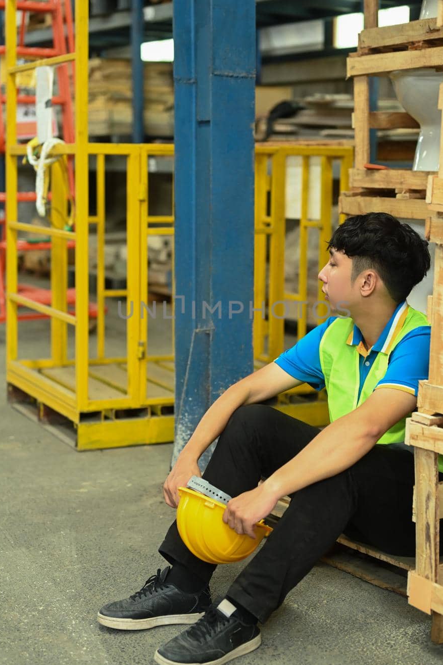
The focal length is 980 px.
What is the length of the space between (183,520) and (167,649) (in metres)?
0.36

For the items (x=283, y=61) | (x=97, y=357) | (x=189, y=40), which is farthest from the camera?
(x=283, y=61)

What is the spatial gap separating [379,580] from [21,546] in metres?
1.32

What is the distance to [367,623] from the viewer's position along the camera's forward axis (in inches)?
118

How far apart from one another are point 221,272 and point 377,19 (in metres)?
1.24

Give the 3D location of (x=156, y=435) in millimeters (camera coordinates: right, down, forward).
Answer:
(-331, 523, 4988)

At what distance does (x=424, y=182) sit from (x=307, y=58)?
6524 millimetres

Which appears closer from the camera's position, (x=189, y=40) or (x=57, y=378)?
(x=189, y=40)

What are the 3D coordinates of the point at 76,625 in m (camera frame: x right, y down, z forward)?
(-0.44, 0.88, 2.98)

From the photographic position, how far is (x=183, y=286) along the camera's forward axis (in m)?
4.34

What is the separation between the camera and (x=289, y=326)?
787cm

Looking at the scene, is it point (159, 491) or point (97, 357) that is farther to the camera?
point (97, 357)

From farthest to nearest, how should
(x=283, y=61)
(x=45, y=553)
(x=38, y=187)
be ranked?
(x=283, y=61) > (x=38, y=187) > (x=45, y=553)

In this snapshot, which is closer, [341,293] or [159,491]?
[341,293]

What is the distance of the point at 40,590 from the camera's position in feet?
10.6

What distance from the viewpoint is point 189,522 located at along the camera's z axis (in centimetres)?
283

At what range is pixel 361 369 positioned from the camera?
3.09 meters

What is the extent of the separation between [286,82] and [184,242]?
627cm

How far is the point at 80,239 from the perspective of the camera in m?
4.65

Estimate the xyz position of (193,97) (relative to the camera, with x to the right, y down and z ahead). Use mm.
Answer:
(-123, -1023, 4227)

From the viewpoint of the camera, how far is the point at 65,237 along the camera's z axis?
490cm

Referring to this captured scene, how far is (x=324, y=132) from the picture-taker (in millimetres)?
7439

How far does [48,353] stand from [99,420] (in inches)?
91.7
